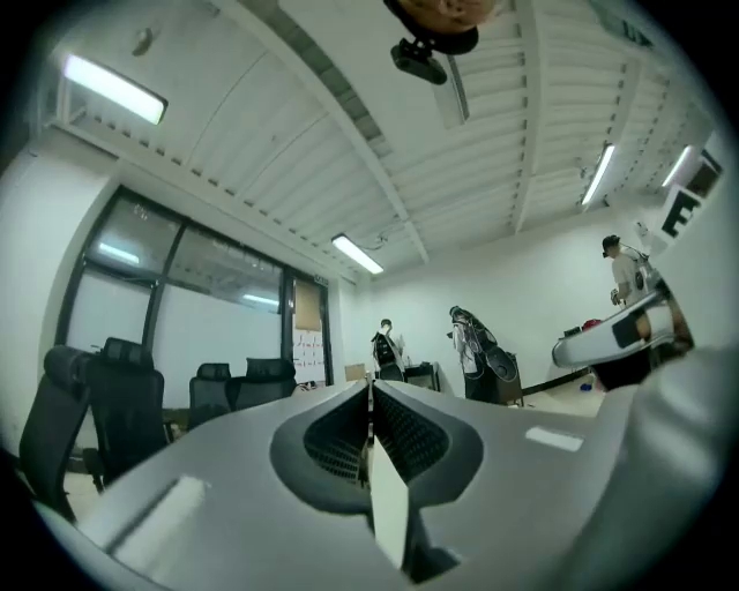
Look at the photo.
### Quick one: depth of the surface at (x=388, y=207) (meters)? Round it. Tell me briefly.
Roughly 2.2 metres from the viewpoint.

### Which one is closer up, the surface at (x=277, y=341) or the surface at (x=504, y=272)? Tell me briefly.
The surface at (x=277, y=341) is closer to the camera.

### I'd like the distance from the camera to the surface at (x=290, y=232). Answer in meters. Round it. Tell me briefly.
It's 2.4 metres away.

